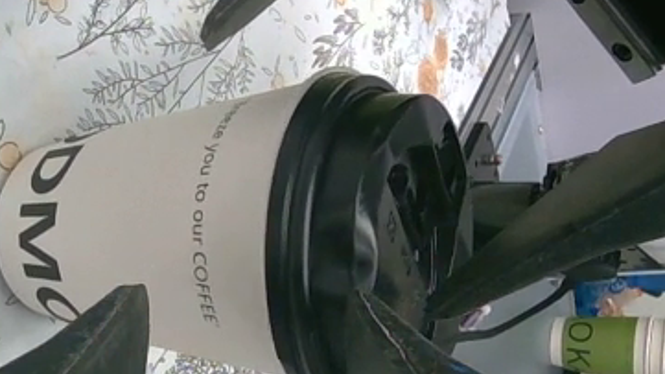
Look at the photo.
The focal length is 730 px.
From the tips of the fingers, how far is it to the cup at <253, 210>? I need it in mm. A rough figure will do.
about 22 millimeters
